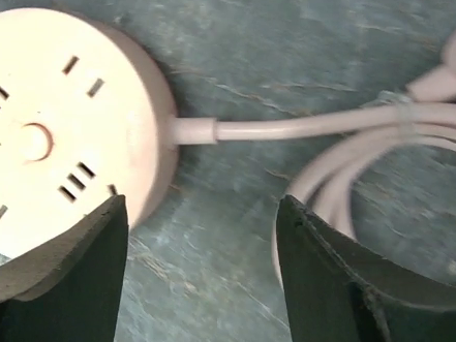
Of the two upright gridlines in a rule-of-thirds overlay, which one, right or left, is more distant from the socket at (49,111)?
Right

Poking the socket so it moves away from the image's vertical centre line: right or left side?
Right

